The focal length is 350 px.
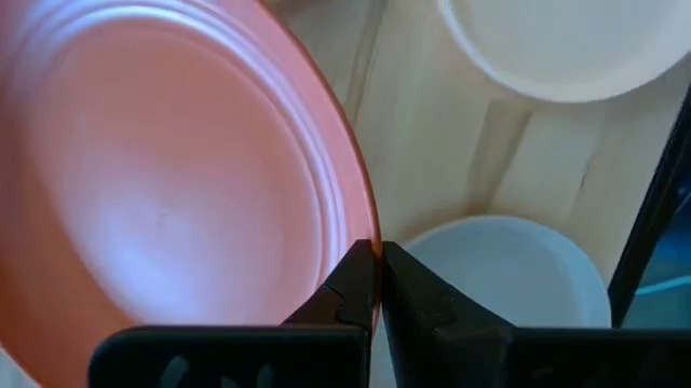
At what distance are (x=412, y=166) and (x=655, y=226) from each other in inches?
7.50

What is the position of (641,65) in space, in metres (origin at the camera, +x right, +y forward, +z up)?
(0.189, 0.222, 0.085)

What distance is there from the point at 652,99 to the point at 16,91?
0.360 metres

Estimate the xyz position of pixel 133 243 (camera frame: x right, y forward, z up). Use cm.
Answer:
(-9.5, 15.4, -2.1)

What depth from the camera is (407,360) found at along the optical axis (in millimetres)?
75

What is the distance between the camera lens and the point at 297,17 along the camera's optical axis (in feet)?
0.710

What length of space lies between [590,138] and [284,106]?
0.228 m

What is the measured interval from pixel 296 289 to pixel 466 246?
0.154m

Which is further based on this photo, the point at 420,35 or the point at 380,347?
the point at 380,347

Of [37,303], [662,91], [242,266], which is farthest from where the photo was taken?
[662,91]

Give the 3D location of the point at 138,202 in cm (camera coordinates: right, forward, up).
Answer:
(-8.9, 14.8, -0.2)

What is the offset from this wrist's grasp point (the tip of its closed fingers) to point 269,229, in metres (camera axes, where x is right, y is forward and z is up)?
(-0.040, 0.023, 0.007)

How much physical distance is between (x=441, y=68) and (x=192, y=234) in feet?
0.590

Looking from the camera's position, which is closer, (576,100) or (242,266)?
(242,266)

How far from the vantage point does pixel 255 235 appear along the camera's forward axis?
135mm

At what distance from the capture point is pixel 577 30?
0.225 m

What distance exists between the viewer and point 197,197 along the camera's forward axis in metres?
0.140

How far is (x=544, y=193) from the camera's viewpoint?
24.8 cm

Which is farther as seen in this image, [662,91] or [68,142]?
[662,91]

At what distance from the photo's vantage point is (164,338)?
0.113 ft

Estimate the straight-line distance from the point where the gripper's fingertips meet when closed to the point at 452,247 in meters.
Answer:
0.152

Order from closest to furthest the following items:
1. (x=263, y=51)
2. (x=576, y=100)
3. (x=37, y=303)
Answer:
(x=263, y=51) → (x=37, y=303) → (x=576, y=100)

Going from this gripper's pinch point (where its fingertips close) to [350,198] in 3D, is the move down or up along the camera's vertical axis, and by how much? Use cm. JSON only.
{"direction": "up", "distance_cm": 1.8}

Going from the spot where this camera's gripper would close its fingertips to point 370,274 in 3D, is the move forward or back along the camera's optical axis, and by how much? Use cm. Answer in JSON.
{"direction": "back", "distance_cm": 2.9}

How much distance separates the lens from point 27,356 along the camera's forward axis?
0.157 metres

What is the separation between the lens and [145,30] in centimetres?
12.4
